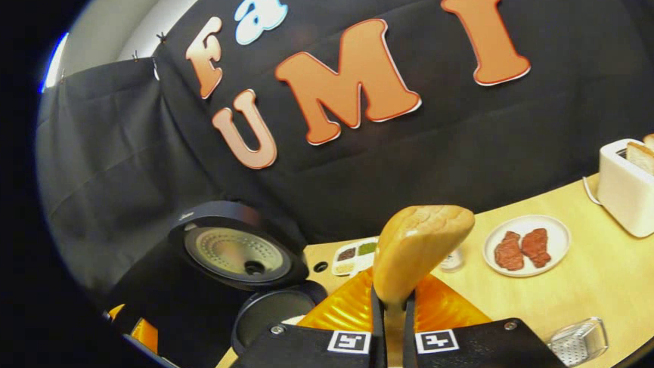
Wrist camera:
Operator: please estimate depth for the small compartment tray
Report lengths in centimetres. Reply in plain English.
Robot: 70.7 cm from the camera.
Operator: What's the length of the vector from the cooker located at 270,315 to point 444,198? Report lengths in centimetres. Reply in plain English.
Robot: 57.9 cm
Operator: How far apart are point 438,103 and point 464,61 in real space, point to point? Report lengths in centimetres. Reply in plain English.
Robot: Close to 14.0 cm.
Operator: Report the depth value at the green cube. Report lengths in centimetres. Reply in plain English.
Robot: I don't see the green cube anywhere in the frame.
